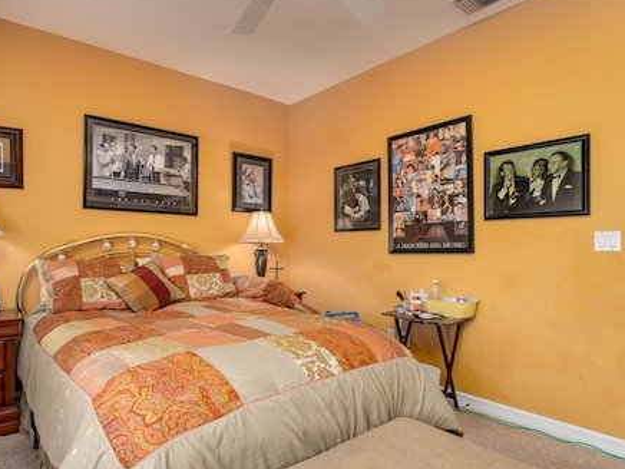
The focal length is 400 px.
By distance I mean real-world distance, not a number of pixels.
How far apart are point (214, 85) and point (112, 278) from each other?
90.8 inches

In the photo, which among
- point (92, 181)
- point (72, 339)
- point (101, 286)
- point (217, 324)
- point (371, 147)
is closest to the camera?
point (72, 339)

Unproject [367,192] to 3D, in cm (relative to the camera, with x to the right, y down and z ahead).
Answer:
(48, -38, 378)

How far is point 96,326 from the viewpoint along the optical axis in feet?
6.51

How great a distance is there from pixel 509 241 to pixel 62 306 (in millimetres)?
3018

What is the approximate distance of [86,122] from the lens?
303 cm

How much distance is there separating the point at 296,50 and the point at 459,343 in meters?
2.70

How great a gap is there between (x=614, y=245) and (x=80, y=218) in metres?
3.63

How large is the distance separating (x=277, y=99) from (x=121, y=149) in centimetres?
195

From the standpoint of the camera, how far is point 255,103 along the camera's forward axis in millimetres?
4331

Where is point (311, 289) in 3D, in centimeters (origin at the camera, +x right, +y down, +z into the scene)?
(-3, 59, 428)

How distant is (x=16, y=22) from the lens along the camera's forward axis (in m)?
2.72

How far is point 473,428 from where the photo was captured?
270 cm

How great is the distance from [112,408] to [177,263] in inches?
76.0

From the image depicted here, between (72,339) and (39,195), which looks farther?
(39,195)

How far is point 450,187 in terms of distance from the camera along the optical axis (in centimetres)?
321

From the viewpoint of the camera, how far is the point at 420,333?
3388 mm

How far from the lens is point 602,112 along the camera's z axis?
2.63m

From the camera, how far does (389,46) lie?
3446 millimetres

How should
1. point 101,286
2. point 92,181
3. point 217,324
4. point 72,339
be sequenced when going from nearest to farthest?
point 72,339 < point 217,324 < point 101,286 < point 92,181

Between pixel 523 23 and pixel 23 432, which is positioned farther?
pixel 523 23

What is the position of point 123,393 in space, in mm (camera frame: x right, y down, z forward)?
(-619, 522, 1204)

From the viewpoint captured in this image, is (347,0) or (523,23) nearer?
(347,0)
